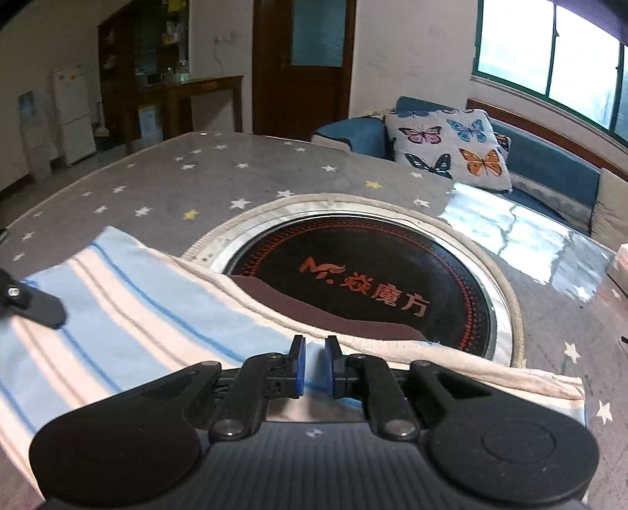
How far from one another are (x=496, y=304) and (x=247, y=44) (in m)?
2.585

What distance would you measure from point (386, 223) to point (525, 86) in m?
2.534

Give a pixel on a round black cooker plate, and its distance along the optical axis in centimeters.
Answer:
(353, 275), 25.3 centimeters

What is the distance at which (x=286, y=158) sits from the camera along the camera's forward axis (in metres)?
0.477

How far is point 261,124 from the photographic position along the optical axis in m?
2.301

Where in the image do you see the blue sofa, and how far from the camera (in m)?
(550,165), 1.204 m

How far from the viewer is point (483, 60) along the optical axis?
5.313ft

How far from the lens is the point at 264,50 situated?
1.855 metres

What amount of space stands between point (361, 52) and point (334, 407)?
2.113 meters

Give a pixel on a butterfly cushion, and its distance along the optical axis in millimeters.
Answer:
(448, 145), 1226 millimeters

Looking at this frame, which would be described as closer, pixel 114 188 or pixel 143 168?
pixel 114 188

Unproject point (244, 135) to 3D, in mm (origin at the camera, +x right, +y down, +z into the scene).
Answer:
(-162, -318, 610)

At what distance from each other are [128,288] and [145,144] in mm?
4017

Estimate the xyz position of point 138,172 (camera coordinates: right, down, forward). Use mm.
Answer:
(-319, -182, 439)

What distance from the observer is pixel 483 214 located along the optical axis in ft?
1.187

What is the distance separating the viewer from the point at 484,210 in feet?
1.224

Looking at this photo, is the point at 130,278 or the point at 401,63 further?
the point at 401,63

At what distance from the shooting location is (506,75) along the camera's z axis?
158.6 centimetres

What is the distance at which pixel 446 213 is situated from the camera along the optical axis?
1.151 ft

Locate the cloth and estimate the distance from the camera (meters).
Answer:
[137, 314], 0.161 meters

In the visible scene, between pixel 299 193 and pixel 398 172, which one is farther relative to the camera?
pixel 398 172
